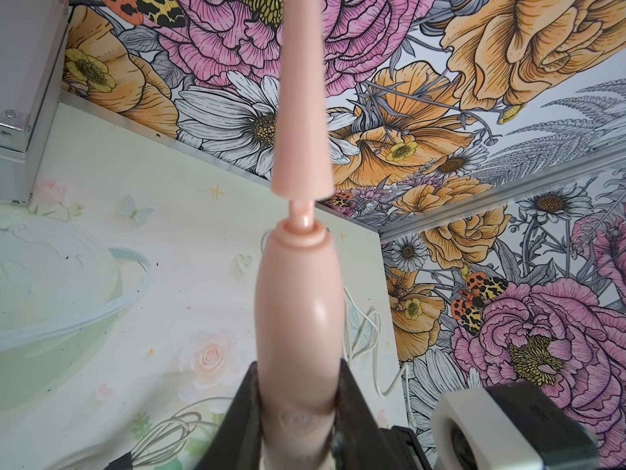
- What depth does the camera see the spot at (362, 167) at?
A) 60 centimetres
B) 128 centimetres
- A) 60 centimetres
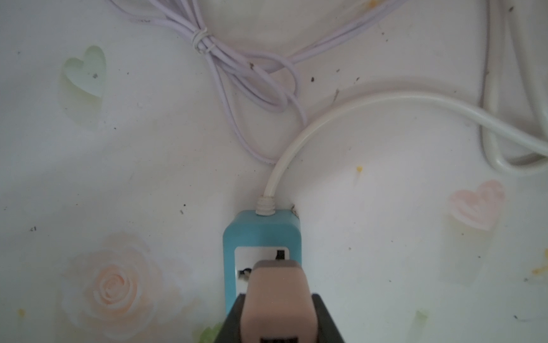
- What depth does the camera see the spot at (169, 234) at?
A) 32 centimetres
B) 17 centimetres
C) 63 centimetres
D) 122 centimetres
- B) 17 centimetres
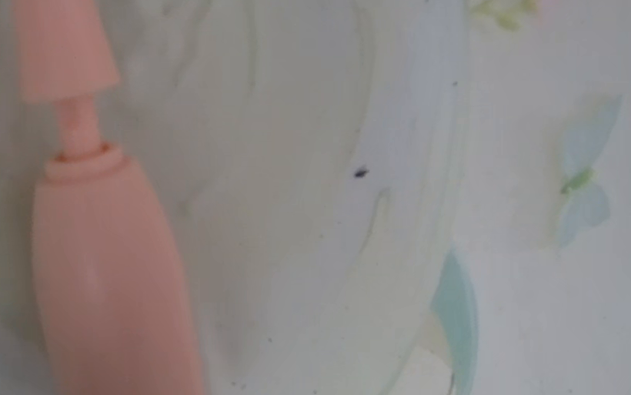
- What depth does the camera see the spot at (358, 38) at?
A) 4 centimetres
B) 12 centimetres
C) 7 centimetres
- B) 12 centimetres
